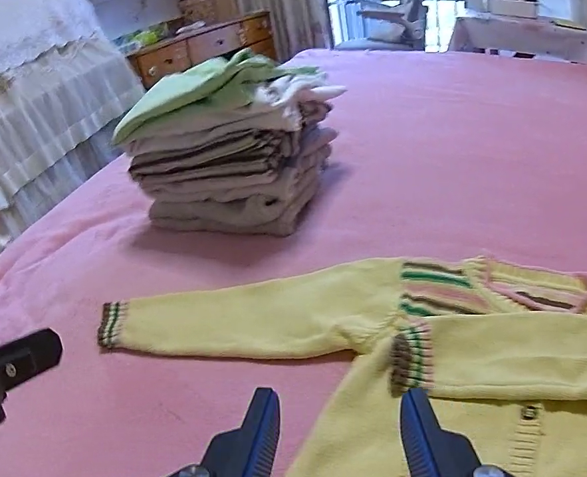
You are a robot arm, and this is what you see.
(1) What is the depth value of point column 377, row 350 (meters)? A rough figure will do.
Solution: roughly 0.33 m
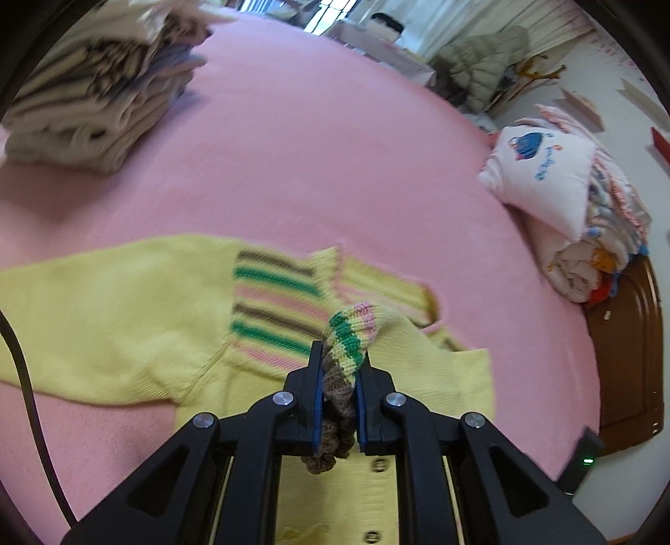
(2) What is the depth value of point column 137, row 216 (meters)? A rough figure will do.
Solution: roughly 0.17 m
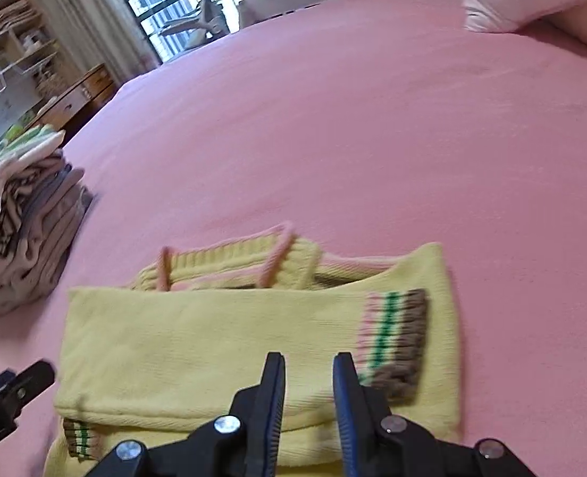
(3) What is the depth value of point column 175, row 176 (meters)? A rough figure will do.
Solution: roughly 0.40 m
